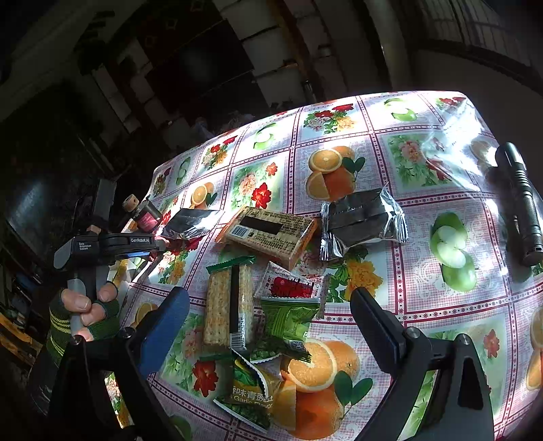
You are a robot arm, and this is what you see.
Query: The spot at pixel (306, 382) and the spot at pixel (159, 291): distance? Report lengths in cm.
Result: 24.2 cm
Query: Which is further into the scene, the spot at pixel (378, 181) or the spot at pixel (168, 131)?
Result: the spot at pixel (168, 131)
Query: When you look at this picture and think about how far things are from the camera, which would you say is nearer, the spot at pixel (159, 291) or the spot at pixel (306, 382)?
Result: the spot at pixel (306, 382)
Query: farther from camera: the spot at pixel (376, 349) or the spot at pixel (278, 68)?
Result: the spot at pixel (278, 68)
